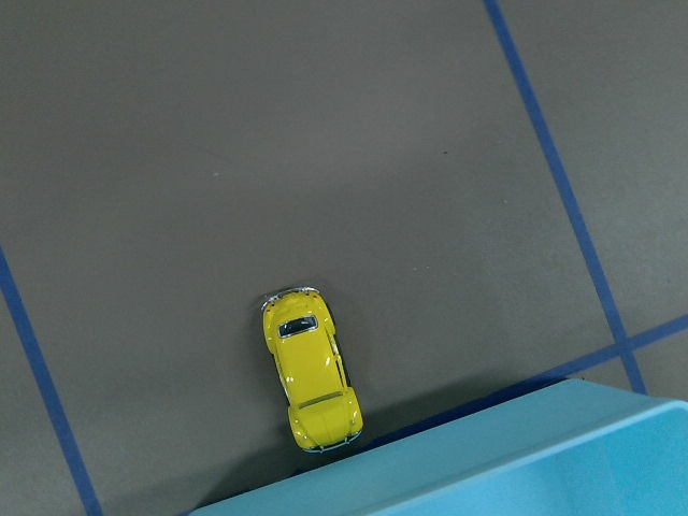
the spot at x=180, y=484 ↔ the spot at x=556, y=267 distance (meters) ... 0.314
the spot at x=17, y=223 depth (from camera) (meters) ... 0.343
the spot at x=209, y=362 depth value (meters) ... 0.351
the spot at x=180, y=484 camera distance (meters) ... 0.348
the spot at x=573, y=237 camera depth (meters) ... 0.373
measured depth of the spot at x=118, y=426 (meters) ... 0.346
